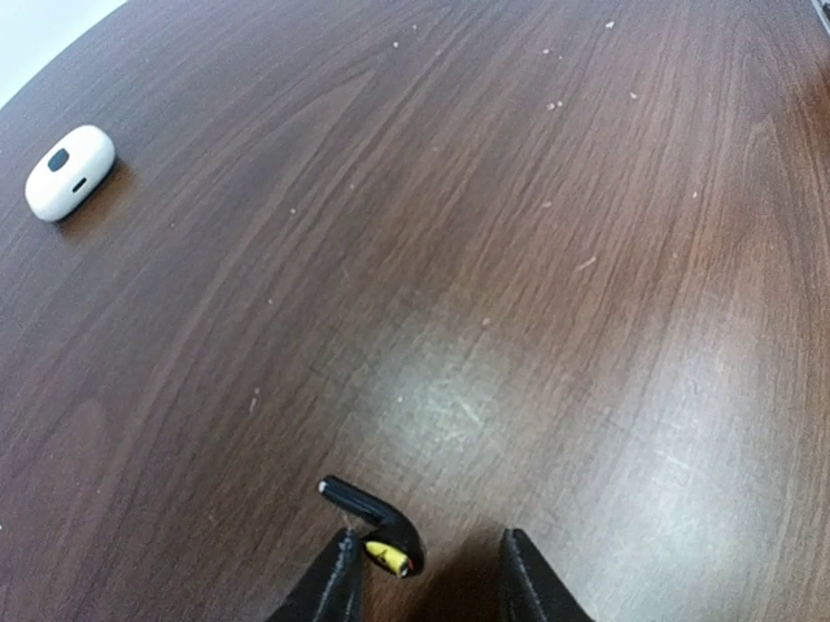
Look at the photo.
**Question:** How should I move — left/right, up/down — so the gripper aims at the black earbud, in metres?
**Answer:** Left 0.009m and up 0.000m

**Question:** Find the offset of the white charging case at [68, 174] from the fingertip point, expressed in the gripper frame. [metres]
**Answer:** Left 0.168m, up 0.089m and forward 0.098m

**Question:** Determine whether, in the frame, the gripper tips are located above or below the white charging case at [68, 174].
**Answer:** Below

